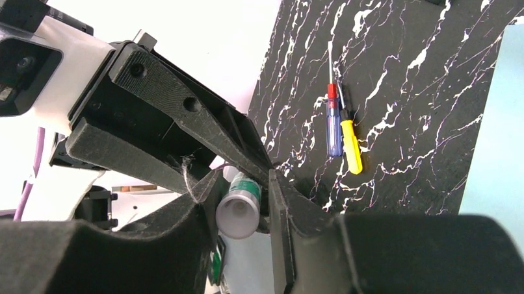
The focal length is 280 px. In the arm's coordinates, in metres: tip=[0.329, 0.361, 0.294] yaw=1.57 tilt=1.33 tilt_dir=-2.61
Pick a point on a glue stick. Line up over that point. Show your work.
Glue stick: pixel (240, 202)
Spot straight below the gripper: (498, 171)
Error right in the image ≈ 0.015 m, after correcting for the viewing angle (in raw pixels, the point is left of the landing spot)
Error up in the image ≈ -0.013 m
Image right, in the arm's axes = (cos(yaw), sin(yaw)) = (cos(1.57), sin(1.57)) = (0.001, 1.000)
Image up, in the arm's axes = (-sin(yaw), cos(yaw)) = (-1.000, 0.001)
Move = error right * image right + error up * image up = 0.015 * (0.001, 1.000) + (-0.013) * (-1.000, 0.001) = (0.013, 0.015) m
New position = tip + move = (0.329, 0.361) + (0.013, 0.015) = (0.342, 0.376) m
Length of the move = sqrt(0.013^2 + 0.015^2) = 0.01985 m
Already lined up (within 0.02 m)? 0.01985 < 0.02, so yes
